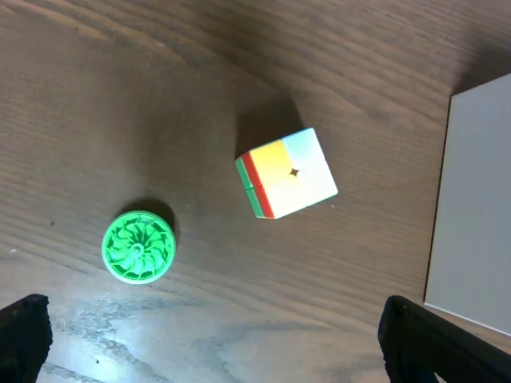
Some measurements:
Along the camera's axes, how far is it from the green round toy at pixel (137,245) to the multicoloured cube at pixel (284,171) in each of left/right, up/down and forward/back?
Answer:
10.0 cm to the right, then 5.1 cm up, then 0.9 cm back
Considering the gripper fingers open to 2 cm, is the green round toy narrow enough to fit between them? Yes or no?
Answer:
No
